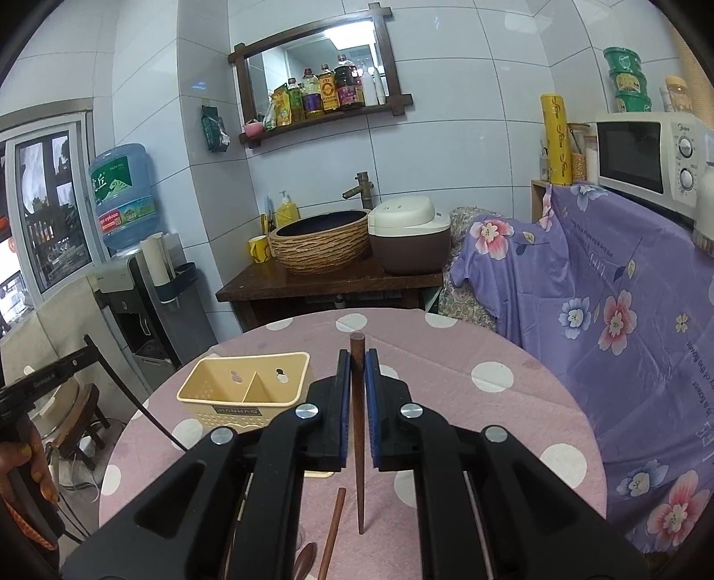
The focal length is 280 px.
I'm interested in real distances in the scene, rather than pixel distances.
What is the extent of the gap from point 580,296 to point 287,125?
1.26 meters

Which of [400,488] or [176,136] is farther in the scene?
[176,136]

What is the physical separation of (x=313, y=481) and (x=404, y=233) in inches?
23.27

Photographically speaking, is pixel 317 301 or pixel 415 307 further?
pixel 317 301

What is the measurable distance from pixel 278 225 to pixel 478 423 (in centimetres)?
111.8

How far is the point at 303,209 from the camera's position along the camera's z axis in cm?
122.0

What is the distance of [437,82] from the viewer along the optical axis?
0.86m

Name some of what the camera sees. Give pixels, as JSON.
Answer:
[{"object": "wooden spoon", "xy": [304, 560]}, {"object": "purple floral cover", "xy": [603, 312]}, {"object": "holder", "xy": [243, 388]}, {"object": "brown wooden chopstick", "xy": [358, 428]}]

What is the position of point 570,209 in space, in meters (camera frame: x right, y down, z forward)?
(0.724, -0.265, 0.692)

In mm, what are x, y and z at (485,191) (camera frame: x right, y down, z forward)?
(560, -422, 1046)

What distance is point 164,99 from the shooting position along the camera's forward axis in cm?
66.7

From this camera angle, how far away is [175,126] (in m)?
0.72

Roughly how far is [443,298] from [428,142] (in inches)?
26.72

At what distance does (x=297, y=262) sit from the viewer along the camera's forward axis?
2.864 feet

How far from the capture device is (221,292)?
0.93m

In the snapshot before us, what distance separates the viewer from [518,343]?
2.206 ft

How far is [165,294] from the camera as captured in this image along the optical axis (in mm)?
784

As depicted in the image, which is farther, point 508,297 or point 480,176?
point 480,176
